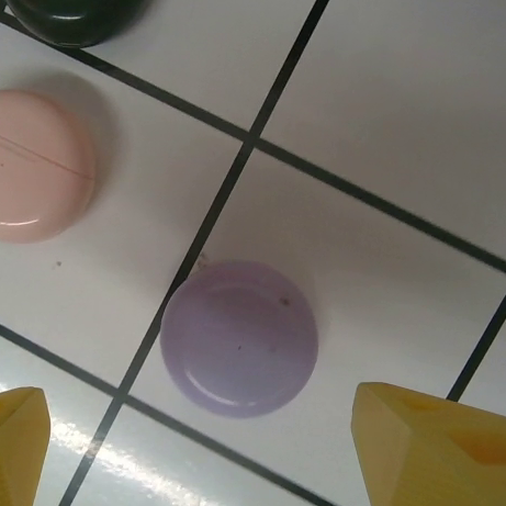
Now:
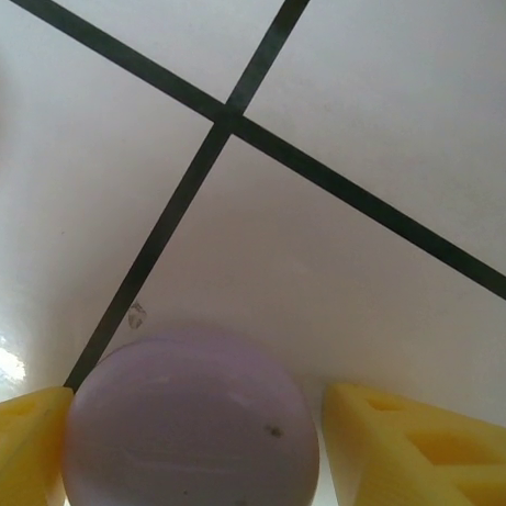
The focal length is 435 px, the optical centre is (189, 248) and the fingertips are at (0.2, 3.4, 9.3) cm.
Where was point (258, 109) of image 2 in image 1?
[268, 133]
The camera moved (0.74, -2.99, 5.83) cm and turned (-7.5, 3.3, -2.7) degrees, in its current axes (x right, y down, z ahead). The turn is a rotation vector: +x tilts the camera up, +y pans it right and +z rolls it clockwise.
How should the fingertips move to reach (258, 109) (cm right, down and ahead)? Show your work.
In image 1: (268, 133)
Lens distortion: small
Corrected for the turn = (268, 133) rotated by (7.5, -3.3, 2.7) degrees = (252, 74)
Disparity in y = 74 - 109 = -35 px
Pixels from centre = 74 - 248 = -174 px
Depth = (focal length * move down - pixels from centre * move ahead) / disparity = (435 * (-2.99) - (-174) * 5.83) / (-35) = (-1300.65 - (-1014.42)) / (-35) = -286.23 / (-35) = 8.2 cm
Right of the camera = (x - centre x) * depth / focal length = (258 - 189) * 8.2 / 435 = 1.3 cm
Down from the camera = (y - centre y) * depth / focal length = (109 - 248) * 8.2 / 435 = -2.6 cm
From the fingertips = (right, down, depth) - fingertips = (1.3, -2.6, 8.2) - (0.2, 3.4, 9.3) = (1.1, -6.0, -1.1) cm
Between the fingers? no
